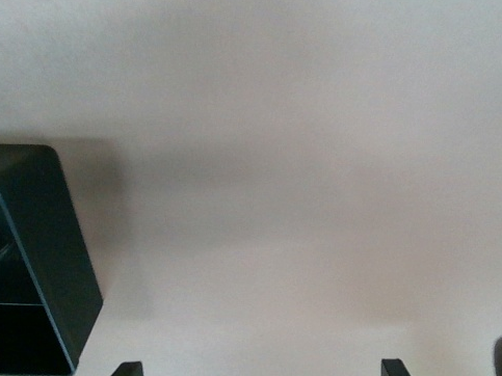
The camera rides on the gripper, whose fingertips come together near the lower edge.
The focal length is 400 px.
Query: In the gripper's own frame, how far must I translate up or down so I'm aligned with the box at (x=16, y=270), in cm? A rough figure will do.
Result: 4 cm down.
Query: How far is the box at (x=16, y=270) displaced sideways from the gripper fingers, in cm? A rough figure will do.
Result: 31 cm left.
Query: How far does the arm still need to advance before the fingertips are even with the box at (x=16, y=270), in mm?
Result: 308 mm.
